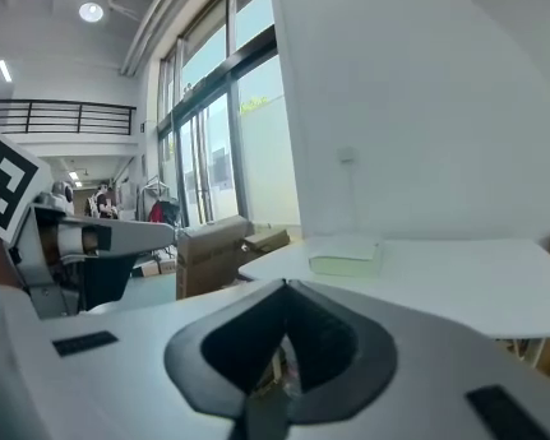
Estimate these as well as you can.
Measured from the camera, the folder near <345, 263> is 0.65 m away.
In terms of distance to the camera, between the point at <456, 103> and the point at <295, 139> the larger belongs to the point at <295, 139>.
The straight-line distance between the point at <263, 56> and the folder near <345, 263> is 2.17 m.
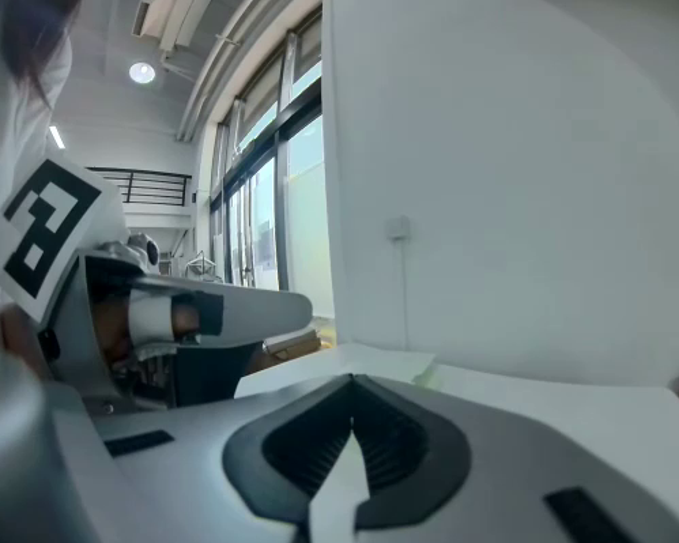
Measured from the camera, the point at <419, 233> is 0.72 m away.
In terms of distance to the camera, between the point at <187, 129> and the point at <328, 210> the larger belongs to the point at <187, 129>.
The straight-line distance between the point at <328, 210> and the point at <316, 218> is 0.64 m.
